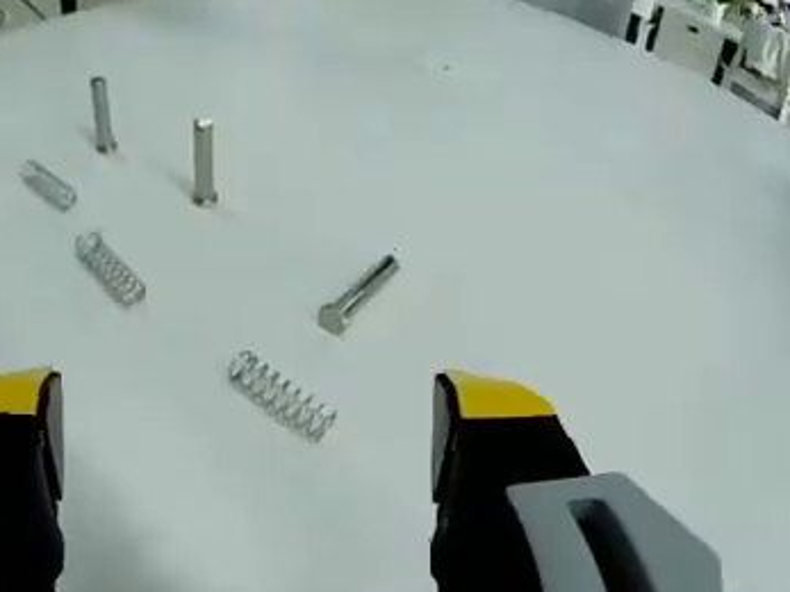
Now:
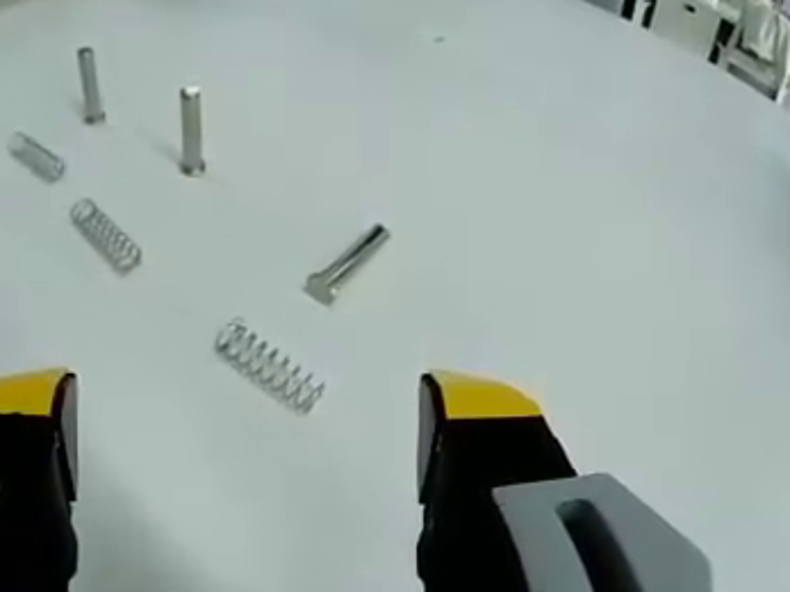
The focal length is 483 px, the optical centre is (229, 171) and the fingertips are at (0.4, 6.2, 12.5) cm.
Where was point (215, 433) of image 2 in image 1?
[226, 461]
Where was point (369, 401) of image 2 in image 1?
[381, 428]
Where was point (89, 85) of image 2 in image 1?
[101, 114]
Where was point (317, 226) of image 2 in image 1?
[327, 256]
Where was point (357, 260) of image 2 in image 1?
[369, 290]
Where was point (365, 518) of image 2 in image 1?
[374, 541]
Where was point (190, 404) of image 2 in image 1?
[201, 433]
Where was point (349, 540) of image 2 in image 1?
[358, 563]
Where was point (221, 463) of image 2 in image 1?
[232, 490]
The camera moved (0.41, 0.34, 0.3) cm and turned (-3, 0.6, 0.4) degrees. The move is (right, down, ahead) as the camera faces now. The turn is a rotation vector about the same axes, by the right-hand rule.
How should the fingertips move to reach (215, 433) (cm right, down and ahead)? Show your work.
In image 1: (226, 461)
Lens distortion: too large to triangulate
Depth ~ 17.3 cm
Right of the camera ~ -0.6 cm
Down from the camera ~ 10.5 cm
Offset = (right, down, depth) - fingertips = (-0.6, 10.5, 17.3) - (0.4, 6.2, 12.5) = (-1.0, 4.3, 4.8) cm
Between the fingers? no
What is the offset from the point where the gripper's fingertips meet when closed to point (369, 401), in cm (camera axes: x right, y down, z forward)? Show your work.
In image 1: (381, 428)
Lens distortion: too large to triangulate
Depth ~ 18.2 cm
Right of the camera ~ 5.9 cm
Down from the camera ~ 9.8 cm
Offset = (right, down, depth) - fingertips = (5.9, 9.8, 18.2) - (0.4, 6.2, 12.5) = (5.5, 3.6, 5.7) cm
Between the fingers? no
